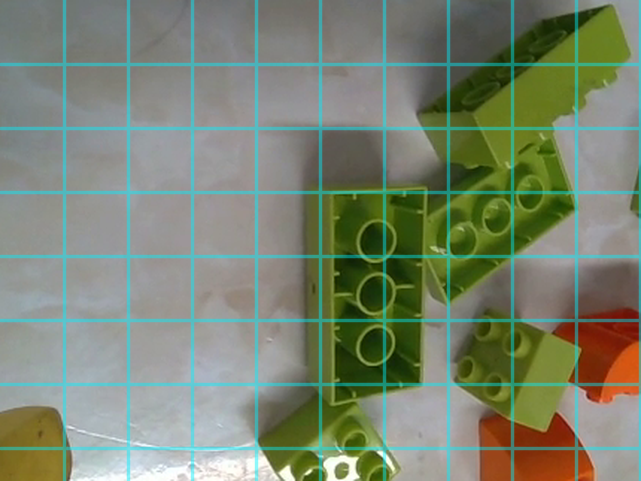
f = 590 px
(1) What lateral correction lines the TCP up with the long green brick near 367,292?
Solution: Should be 0.2 cm right.
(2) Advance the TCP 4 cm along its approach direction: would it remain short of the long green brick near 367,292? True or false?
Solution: true
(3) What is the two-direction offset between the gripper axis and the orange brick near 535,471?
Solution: Roughly 6.4 cm right and 10.0 cm down.
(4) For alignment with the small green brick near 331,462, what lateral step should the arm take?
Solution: My estimate is 0.9 cm left.
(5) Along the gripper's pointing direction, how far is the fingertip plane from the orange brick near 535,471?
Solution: Close to 8.3 cm.
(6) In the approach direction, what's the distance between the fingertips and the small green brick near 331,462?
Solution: Approx. 6.1 cm.
